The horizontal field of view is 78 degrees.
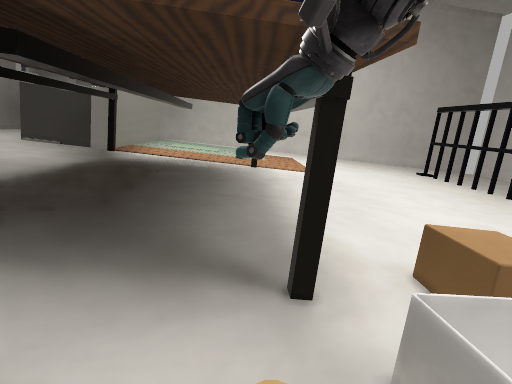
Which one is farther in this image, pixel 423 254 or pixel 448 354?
pixel 423 254

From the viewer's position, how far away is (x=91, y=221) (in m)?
1.417

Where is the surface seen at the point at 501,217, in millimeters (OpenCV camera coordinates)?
(2077, 216, 2697)

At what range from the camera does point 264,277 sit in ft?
3.586

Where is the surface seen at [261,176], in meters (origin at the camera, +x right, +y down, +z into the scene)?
(0.057, -0.160, 3.293)

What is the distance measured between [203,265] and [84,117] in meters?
3.466

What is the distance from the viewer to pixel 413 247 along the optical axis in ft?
5.295

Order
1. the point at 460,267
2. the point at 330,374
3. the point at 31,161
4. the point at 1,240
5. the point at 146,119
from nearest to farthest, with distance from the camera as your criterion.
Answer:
the point at 330,374, the point at 460,267, the point at 1,240, the point at 31,161, the point at 146,119

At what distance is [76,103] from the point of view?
3.774 metres

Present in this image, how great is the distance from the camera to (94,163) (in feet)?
9.339

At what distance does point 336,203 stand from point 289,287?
5.039 feet

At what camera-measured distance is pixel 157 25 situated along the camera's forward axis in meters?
0.850

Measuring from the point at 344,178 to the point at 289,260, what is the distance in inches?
113.92

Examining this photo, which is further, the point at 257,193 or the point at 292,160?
the point at 292,160

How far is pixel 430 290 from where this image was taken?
1131mm

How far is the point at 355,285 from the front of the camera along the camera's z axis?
3.668 ft

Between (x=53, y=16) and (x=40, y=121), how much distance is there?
11.622 ft

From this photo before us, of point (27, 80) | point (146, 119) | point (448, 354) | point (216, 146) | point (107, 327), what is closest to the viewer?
point (448, 354)

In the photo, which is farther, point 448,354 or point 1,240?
point 1,240

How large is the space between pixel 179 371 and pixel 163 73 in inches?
64.08

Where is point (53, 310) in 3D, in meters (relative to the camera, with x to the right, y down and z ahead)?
(-0.498, 0.292, 0.784)

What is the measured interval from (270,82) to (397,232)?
5.673 ft

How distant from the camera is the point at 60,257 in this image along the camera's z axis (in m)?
1.055
